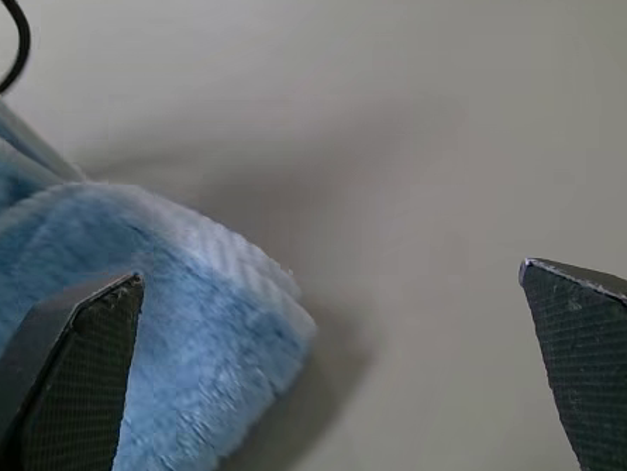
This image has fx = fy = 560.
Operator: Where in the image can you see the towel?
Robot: (51, 279)
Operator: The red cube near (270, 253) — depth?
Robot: The camera can't see the red cube from here.
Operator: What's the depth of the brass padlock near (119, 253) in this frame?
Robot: There isn't a brass padlock in this view.
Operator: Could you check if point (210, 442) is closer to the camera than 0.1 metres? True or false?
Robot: false
